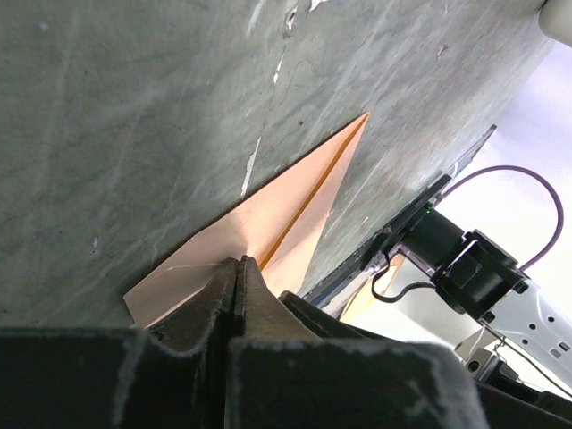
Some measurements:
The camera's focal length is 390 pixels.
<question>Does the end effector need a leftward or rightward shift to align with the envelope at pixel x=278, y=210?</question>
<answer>right</answer>
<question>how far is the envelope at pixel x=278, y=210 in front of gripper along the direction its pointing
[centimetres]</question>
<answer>1.6 cm</answer>
